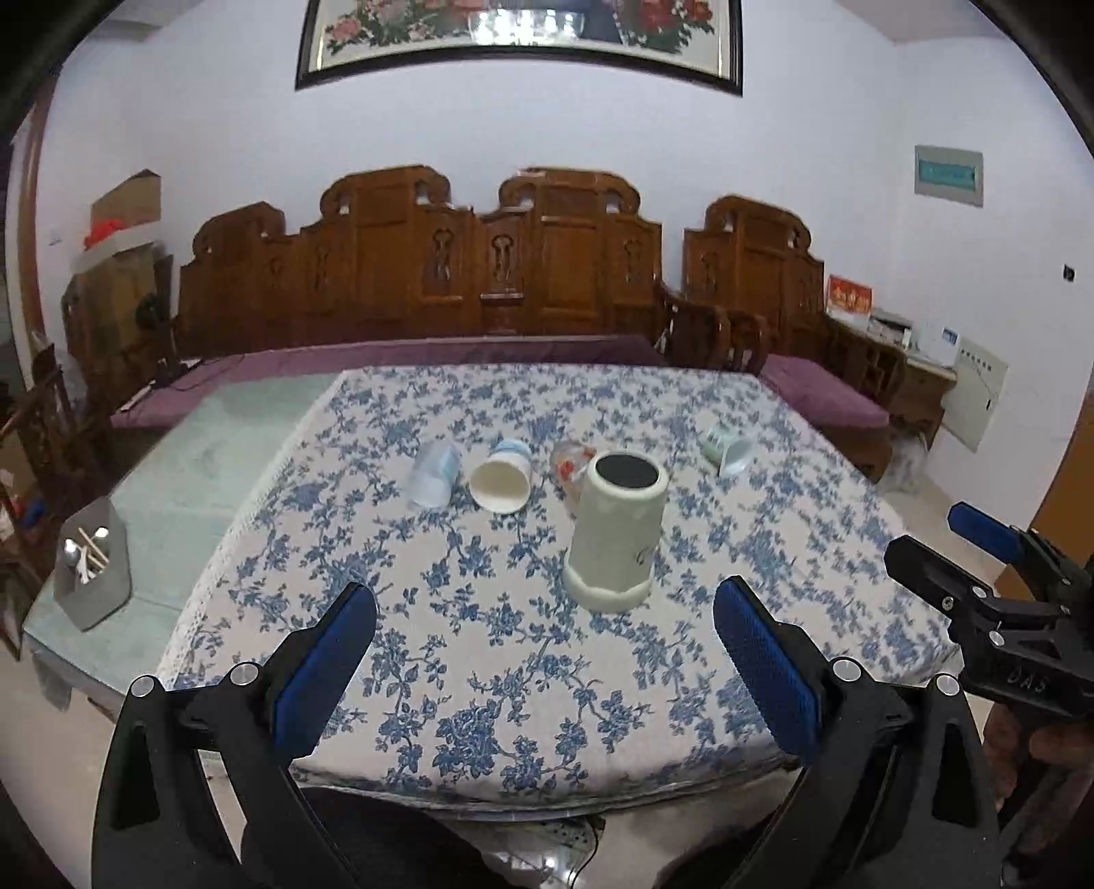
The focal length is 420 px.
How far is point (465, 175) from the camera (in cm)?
127.3
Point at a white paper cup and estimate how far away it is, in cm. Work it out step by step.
Position in the image: (499, 483)
Edges: (486, 459), (528, 498)
Apparent size = √((528 − 486)² + (498 − 459)²) = 57 px
Actual size ≈ 6.6 cm
Depth = focal length × actual size / apparent size = 420 × 6.6 / 57 = 48.6 cm
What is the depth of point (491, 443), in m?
0.62
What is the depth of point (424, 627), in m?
0.35
